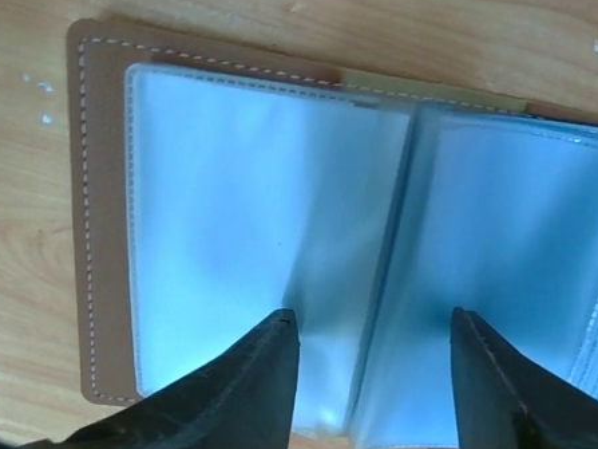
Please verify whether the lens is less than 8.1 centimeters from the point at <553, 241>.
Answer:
No
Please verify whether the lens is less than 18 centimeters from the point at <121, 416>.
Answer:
Yes
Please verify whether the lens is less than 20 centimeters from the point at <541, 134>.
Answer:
Yes
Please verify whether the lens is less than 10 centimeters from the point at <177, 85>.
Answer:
No
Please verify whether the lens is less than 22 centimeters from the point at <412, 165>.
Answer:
Yes
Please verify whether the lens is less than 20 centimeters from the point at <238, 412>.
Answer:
Yes
